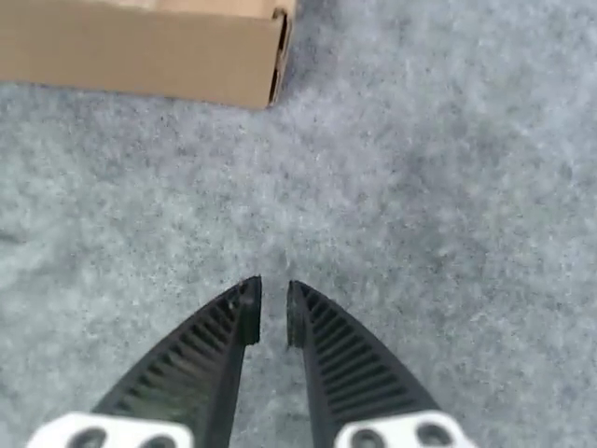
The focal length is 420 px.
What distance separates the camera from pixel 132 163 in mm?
161

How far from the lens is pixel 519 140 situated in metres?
0.177

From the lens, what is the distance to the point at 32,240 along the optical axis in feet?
0.496

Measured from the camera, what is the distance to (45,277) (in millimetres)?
149

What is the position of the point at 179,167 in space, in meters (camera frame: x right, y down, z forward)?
(-0.049, -0.022, 0.163)

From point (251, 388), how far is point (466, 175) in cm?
11.7

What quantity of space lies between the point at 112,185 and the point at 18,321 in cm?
5.6

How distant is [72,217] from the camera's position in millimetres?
155

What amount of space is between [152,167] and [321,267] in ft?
0.246

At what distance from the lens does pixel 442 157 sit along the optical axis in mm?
173

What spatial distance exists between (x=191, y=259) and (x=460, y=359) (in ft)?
0.349

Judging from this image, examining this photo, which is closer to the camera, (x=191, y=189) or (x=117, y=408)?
(x=117, y=408)

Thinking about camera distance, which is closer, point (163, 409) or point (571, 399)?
point (163, 409)

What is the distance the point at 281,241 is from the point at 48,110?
10.2 cm

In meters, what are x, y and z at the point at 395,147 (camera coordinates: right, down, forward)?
(0.036, -0.032, 0.172)

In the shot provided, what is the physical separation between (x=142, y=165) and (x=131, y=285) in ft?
0.149

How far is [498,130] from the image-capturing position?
0.582 ft

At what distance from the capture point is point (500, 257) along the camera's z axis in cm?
16.7

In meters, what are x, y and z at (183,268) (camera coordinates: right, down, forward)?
(-0.045, 0.016, 0.155)

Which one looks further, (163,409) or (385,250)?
(385,250)

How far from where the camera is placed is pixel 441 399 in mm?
153
